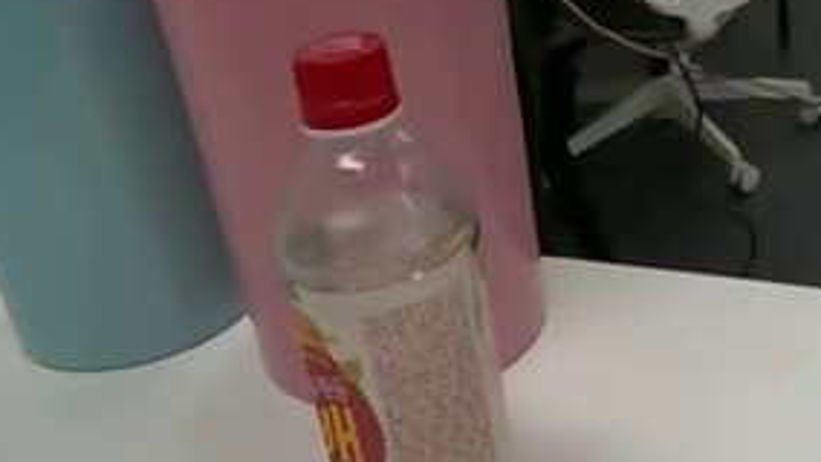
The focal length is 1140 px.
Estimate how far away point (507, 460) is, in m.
0.400
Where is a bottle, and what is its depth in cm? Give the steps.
Pixel: (400, 350)
Edges: (300, 345), (490, 312)
Apparent size = √((490 - 300)² + (345 - 312)²) = 193 px
True size ≈ 6.4 cm
Depth = focal length × true size / apparent size = 1140 × 6.4 / 193 = 37.8 cm
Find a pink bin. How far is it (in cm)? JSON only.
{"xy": [426, 21], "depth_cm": 45.8}
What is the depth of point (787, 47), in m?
3.138
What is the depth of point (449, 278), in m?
0.359
